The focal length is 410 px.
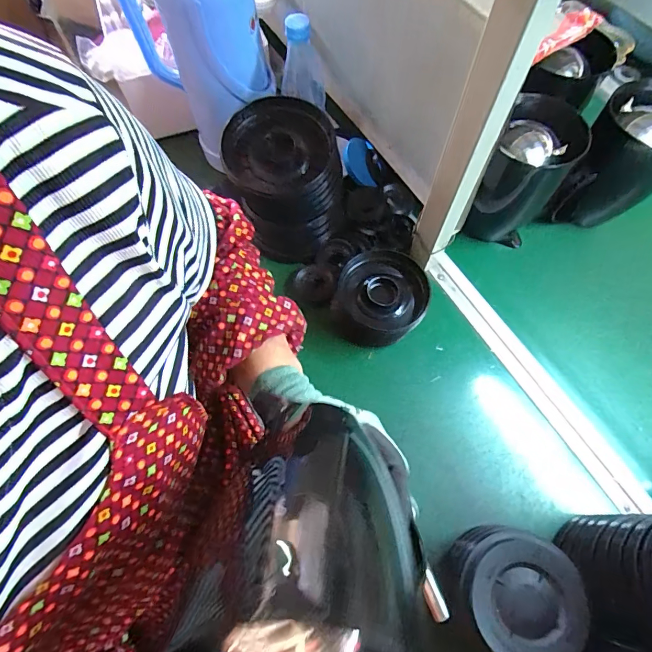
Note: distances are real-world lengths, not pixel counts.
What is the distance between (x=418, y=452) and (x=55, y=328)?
457 mm

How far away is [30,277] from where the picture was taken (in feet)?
0.621

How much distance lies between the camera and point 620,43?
814 mm

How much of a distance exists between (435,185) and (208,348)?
0.427m

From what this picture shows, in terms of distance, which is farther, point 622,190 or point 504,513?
point 622,190

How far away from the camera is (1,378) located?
195 millimetres

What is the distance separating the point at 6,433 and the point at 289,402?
7.25 inches

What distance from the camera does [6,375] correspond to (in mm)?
196

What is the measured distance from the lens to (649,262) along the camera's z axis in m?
0.676

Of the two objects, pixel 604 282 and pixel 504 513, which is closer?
pixel 504 513

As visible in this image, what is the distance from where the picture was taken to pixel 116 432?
0.786 feet

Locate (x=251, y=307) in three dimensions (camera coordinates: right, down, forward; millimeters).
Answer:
(-68, -17, 372)

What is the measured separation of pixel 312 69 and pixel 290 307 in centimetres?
50.3

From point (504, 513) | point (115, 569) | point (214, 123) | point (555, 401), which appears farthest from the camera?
point (214, 123)

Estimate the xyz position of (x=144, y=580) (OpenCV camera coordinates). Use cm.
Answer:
(-15.2, 21.3, 34.1)

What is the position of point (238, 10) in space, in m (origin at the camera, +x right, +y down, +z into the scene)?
(-0.112, -0.402, 0.520)

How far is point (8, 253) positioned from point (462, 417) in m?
0.522

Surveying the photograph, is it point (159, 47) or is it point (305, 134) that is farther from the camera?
point (159, 47)

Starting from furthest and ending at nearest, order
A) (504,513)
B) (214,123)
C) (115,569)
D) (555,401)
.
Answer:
(214,123)
(555,401)
(504,513)
(115,569)

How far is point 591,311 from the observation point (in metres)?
0.632

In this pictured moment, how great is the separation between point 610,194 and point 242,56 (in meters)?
0.569

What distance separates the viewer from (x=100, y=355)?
22.7 cm

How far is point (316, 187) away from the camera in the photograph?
50.8 centimetres
